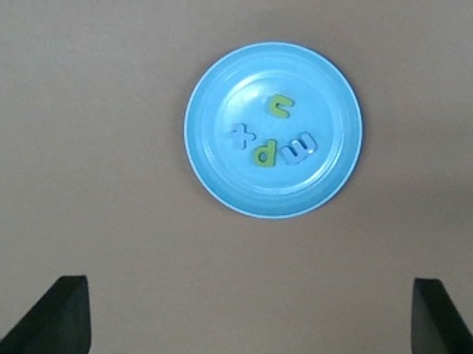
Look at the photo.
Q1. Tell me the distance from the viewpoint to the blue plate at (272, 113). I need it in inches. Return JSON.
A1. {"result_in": 25.1}

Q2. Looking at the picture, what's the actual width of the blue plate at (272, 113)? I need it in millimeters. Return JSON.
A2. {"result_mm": 200}

